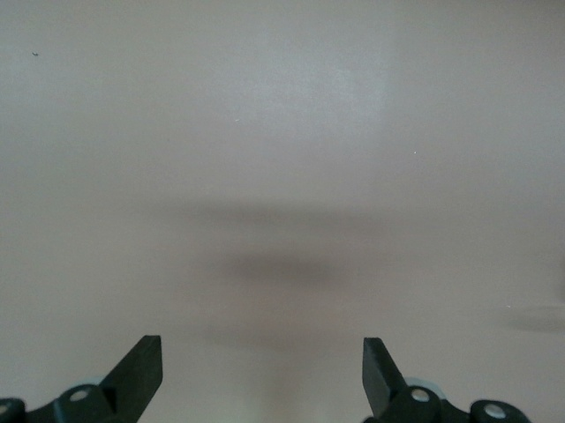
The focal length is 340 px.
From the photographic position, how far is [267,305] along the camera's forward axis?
580mm

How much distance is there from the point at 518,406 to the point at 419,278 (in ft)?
1.032

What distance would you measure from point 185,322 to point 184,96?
0.375 metres

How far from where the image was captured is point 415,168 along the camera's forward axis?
1.715ft

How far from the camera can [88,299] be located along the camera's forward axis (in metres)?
0.587

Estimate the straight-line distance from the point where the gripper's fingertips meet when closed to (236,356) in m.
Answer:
0.483

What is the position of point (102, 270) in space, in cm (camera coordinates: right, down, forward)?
(-30.8, 9.4, 57.5)

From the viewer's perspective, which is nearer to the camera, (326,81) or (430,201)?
(326,81)

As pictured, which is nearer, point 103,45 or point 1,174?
point 103,45

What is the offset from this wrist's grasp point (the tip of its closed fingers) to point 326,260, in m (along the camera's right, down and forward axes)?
(0.077, 0.011, 0.395)

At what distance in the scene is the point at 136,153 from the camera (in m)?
0.529

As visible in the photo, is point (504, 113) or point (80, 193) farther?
point (80, 193)

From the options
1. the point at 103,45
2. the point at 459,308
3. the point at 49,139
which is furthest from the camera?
the point at 459,308

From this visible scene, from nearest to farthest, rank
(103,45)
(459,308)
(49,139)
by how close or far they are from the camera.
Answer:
(103,45) < (49,139) < (459,308)

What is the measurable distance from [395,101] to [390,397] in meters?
0.468

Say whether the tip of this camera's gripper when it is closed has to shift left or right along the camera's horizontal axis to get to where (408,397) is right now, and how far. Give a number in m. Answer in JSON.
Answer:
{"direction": "right", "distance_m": 0.048}

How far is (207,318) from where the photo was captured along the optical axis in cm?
58.8

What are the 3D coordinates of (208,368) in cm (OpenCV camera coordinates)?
(-13.7, 27.5, 61.0)

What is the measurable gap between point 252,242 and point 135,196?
0.200 m

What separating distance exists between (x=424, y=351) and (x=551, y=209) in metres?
0.308

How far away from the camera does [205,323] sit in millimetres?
591

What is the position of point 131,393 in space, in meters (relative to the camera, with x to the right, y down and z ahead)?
(-0.055, 0.064, 0.121)

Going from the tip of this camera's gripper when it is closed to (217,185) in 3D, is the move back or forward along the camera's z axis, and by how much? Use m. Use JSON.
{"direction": "forward", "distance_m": 0.373}

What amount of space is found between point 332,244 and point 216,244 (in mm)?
188

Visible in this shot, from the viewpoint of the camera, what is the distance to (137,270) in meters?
0.573

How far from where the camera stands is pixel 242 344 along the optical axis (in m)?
0.597

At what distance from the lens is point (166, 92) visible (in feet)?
1.666
